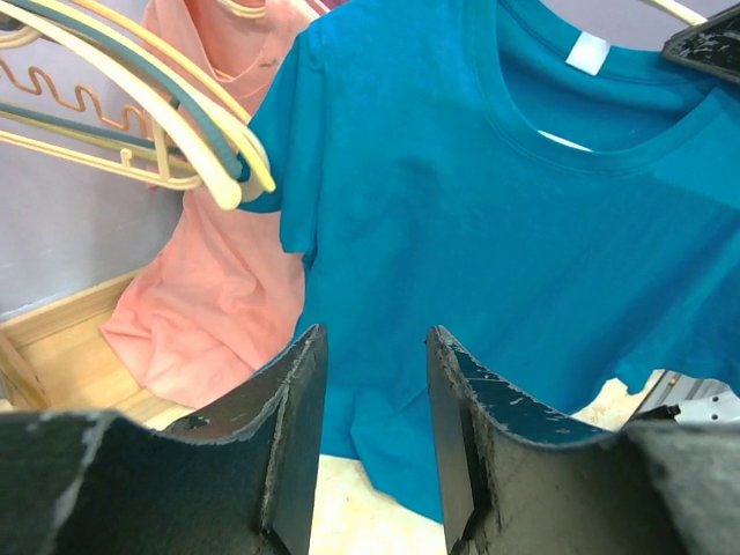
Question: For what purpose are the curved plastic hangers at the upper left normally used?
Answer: They are normally used for hanging up garments.

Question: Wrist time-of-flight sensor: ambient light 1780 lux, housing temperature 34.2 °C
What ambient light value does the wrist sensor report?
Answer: The wrist sensor reports an ambient light value of 1780 lux.

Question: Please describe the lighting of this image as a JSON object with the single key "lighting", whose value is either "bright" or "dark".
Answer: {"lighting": "bright"}

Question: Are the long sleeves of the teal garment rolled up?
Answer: No, its sleeves are short.

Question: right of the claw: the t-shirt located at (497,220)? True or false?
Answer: True.

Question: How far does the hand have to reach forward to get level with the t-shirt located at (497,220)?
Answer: 20.1 cm.

